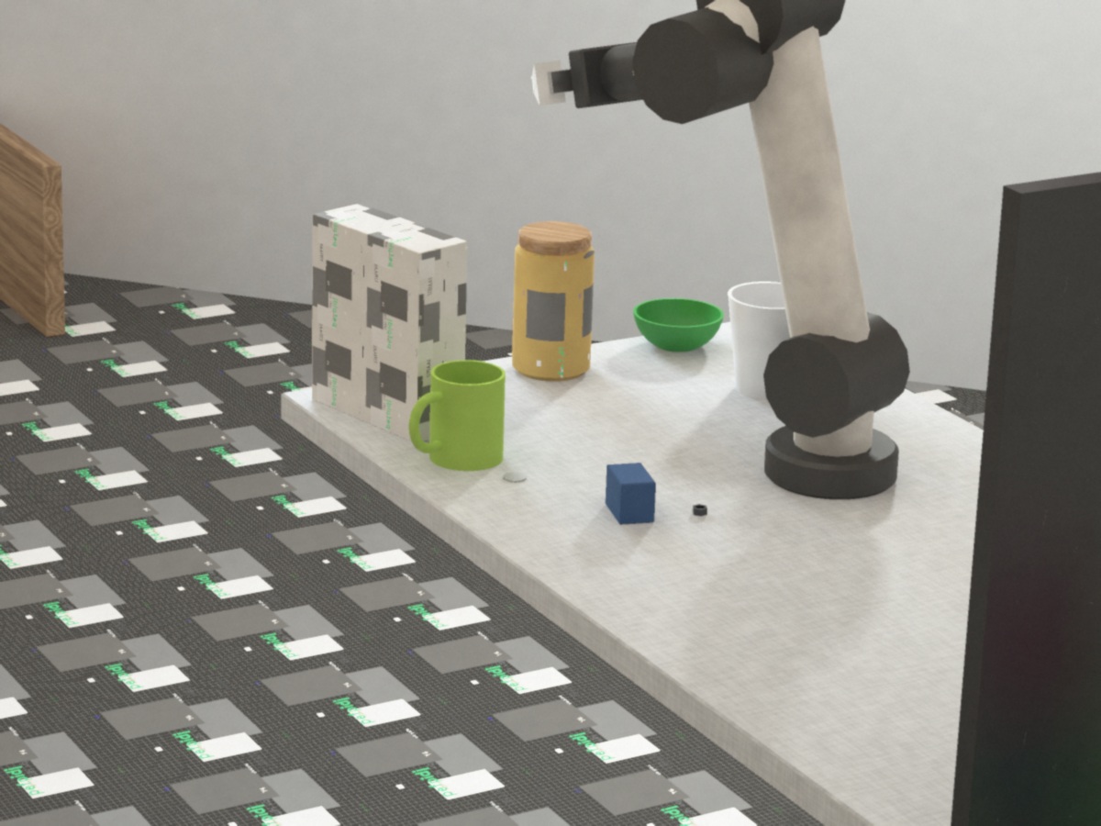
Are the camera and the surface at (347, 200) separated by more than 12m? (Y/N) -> N
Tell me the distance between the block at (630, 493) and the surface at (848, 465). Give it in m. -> 0.22
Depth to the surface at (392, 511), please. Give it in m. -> 5.35
